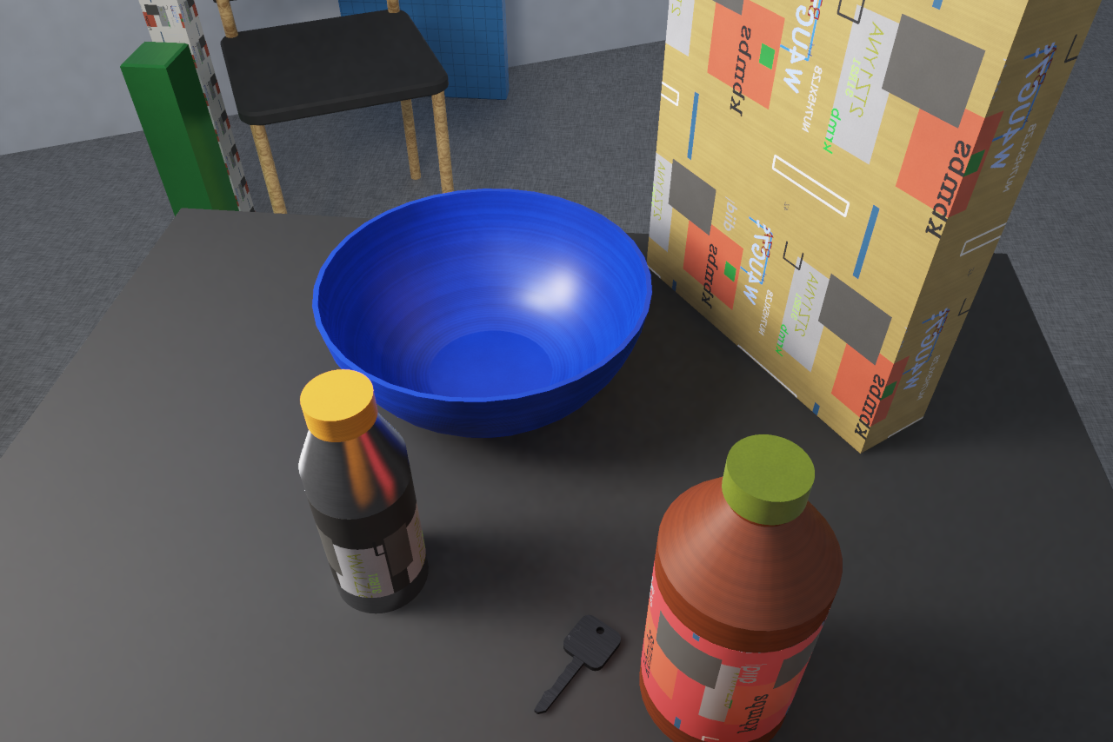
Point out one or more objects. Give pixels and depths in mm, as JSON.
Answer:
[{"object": "bottle", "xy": [361, 494], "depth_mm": 374}, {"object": "bowl", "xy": [483, 308], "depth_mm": 593}]

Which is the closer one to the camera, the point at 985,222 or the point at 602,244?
the point at 985,222

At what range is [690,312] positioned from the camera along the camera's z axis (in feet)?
1.99

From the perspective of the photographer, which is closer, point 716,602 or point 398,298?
point 716,602

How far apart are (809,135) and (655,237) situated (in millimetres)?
178

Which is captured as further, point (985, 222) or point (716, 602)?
point (985, 222)

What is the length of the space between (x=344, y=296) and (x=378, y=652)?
0.22 meters

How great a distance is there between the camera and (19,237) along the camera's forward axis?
2225 millimetres

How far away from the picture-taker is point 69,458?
51.3cm

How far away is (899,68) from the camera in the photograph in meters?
0.39

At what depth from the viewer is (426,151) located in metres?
2.52

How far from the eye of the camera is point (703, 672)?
0.34 m

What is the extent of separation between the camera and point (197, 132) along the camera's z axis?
1.68 m

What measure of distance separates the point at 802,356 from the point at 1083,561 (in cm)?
18.2

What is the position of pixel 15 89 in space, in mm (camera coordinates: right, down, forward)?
(-1500, -779, 2418)

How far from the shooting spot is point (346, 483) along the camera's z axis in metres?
0.37

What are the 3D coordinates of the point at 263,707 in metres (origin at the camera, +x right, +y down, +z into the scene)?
(-0.136, 0.156, 0.405)
